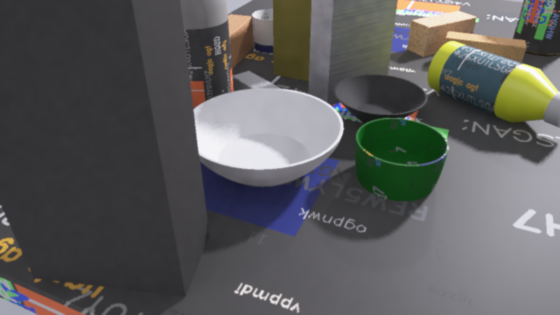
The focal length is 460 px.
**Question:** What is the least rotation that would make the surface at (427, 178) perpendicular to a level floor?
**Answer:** 4 degrees.

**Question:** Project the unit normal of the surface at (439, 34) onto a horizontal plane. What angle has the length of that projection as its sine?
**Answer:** 90 degrees.

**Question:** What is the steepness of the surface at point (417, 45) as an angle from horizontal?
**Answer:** 90 degrees.

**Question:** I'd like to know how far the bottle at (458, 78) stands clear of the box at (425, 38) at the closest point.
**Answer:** 7.8 centimeters.

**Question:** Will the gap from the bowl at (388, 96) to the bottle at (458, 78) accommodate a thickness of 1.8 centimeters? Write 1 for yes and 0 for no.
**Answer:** 1

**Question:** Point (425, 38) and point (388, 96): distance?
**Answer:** 15.9 centimeters.

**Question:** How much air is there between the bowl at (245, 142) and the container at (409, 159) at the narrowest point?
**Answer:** 1.1 centimeters.

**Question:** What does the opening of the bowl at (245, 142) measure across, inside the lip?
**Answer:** 12.6 centimeters.

